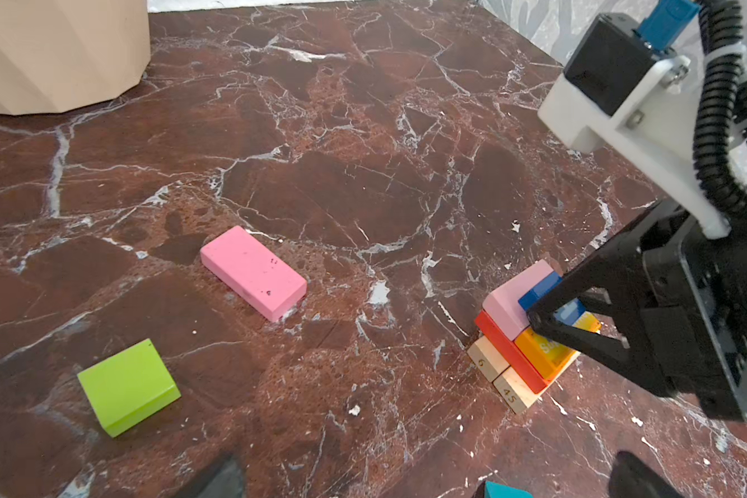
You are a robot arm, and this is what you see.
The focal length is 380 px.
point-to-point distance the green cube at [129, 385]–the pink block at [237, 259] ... 3 inches
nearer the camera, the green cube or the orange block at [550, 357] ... The green cube
